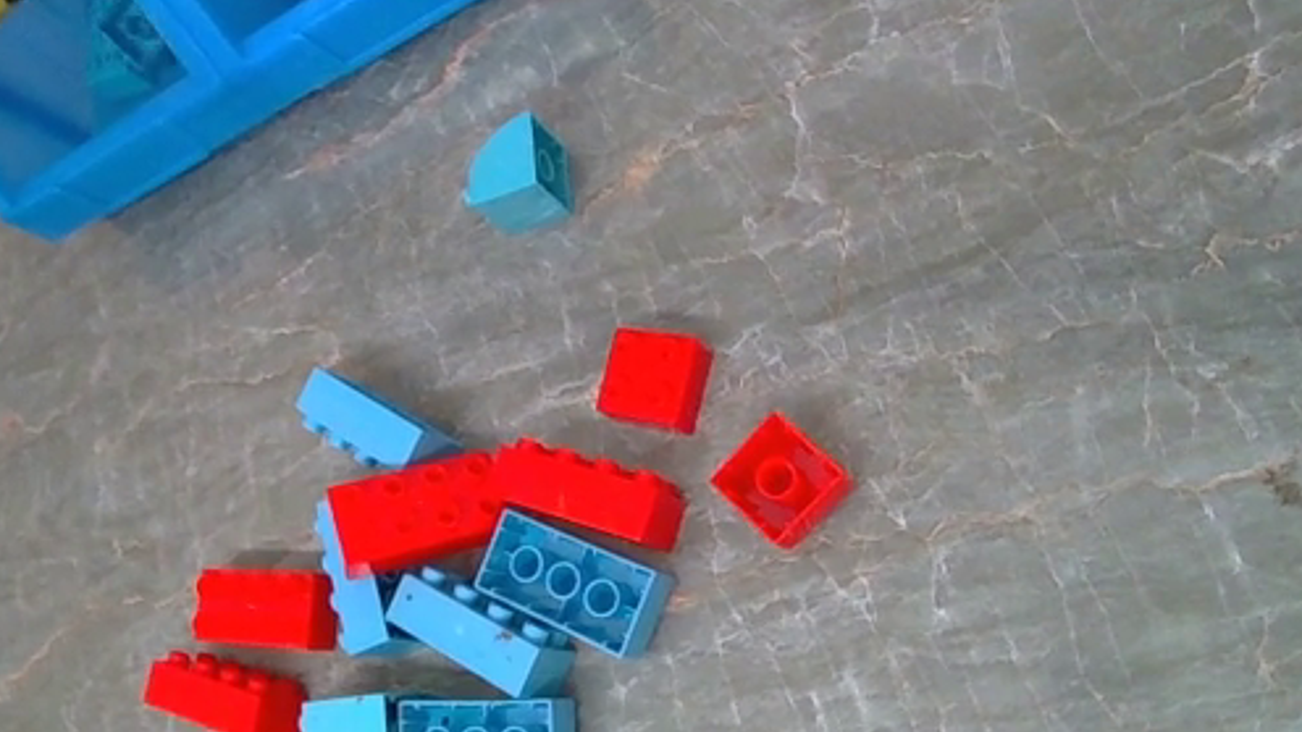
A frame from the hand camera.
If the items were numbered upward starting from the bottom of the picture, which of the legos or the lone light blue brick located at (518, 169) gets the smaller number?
The legos
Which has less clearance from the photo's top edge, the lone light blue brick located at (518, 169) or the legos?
The lone light blue brick
